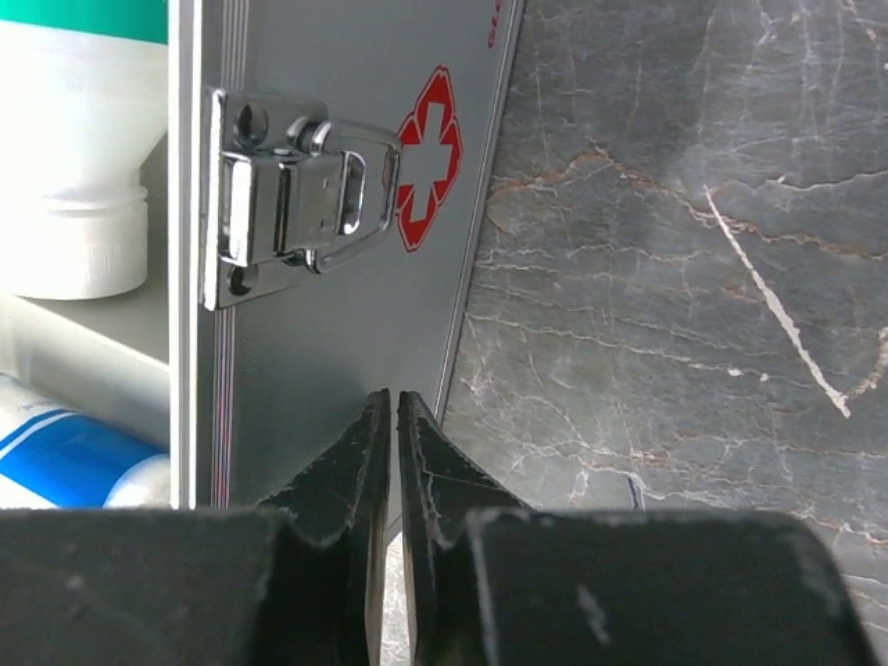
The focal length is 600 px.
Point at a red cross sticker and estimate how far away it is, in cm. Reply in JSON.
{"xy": [433, 142], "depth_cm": 13.8}
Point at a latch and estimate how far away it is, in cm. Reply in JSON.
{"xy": [286, 174], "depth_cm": 8.4}
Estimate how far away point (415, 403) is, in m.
0.133
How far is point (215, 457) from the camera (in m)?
0.099
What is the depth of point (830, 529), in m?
0.164
